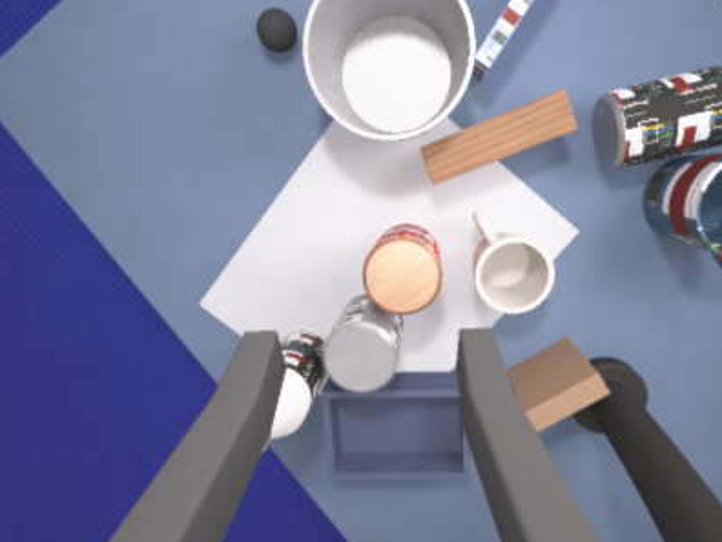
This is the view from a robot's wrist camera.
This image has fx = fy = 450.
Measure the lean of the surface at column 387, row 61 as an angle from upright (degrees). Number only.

90

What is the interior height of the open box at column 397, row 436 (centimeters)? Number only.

4.1

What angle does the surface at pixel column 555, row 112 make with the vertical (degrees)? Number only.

90

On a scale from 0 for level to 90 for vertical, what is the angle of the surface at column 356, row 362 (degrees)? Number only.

0

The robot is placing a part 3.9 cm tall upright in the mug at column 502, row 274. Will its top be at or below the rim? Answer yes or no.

Yes

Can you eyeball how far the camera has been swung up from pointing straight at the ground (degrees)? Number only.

15

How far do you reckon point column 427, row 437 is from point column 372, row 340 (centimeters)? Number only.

20.1

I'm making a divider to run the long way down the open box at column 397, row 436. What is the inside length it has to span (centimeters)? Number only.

15.0

